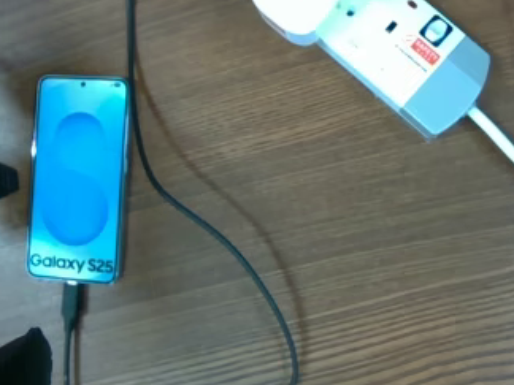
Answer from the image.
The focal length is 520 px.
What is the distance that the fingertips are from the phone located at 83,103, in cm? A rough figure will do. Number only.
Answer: 32
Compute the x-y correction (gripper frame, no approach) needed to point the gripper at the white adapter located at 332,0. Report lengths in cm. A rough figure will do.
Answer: 2 right, 4 up
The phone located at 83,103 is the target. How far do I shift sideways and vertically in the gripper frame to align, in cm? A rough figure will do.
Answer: 15 left, 3 down
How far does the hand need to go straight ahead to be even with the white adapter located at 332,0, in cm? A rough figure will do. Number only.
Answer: 25
